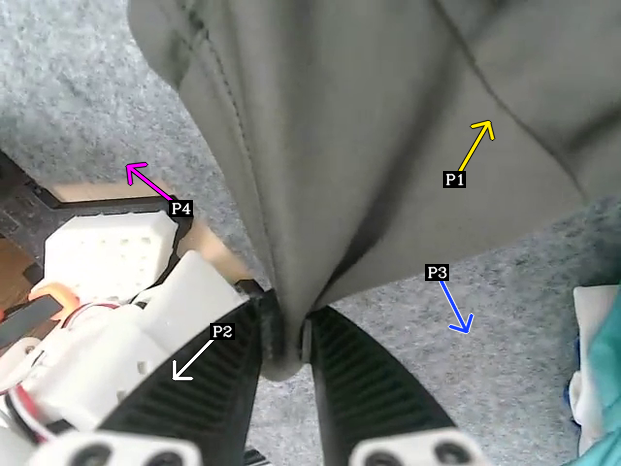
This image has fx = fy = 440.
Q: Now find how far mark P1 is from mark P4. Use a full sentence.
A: The segment joining mark P4 and mark P1 has a length of 14.3 cm.
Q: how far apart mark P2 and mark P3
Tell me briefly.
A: Mark P2 and mark P3 are 15.0 cm apart.
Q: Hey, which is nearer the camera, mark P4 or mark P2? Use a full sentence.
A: Between mark P4 and mark P2, the one that comes first in depth is mark P2.
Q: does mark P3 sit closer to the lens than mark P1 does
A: no
